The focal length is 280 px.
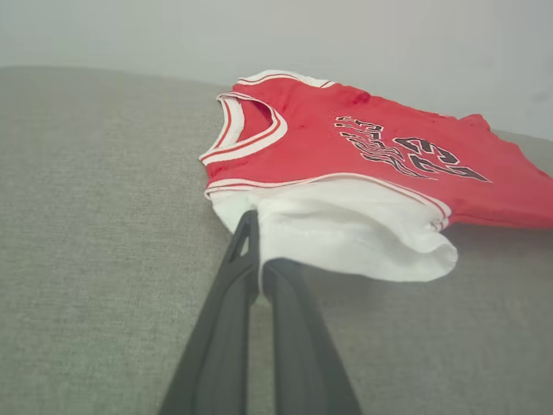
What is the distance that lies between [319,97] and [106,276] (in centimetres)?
33.5

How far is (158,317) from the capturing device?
0.172 m

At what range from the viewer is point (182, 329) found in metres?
0.170

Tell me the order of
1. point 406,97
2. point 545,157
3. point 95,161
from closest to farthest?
point 95,161 < point 545,157 < point 406,97

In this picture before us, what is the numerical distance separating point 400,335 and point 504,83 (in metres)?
0.729

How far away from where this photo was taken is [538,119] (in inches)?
27.79

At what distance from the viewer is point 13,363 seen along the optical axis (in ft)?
0.468

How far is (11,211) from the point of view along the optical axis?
19.6 cm

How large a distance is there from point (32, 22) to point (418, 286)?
749mm

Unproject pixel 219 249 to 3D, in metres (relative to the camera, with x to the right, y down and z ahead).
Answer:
(-0.042, 0.031, 0.207)

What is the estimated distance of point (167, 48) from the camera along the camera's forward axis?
531 millimetres

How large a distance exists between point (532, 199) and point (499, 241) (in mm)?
56

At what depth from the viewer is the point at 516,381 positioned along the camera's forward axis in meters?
0.191

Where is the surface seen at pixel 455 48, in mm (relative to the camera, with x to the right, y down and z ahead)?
(375, -334, 567)

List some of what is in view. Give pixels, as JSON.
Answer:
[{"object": "garment", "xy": [359, 167]}]

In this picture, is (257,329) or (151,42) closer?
(257,329)

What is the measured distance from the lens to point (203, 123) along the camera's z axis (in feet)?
1.026
